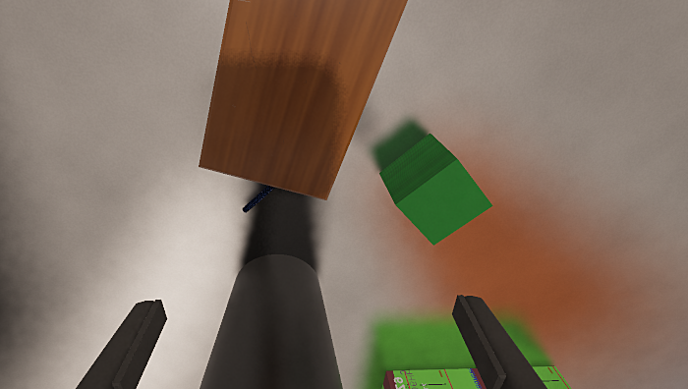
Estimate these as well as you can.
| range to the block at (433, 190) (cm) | 13.2 |
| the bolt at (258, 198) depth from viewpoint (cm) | 14.9 |
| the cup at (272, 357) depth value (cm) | 11.6 |
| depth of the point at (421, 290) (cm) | 19.8 |
